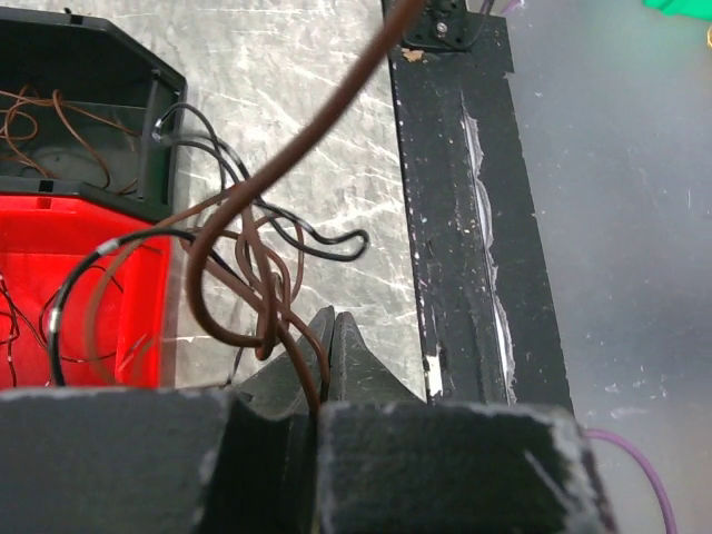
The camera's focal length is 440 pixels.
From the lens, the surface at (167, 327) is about 30 cm away.
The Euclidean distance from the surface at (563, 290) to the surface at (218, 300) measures 28 cm.
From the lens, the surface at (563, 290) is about 37 cm away.
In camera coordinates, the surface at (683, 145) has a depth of 44 cm.
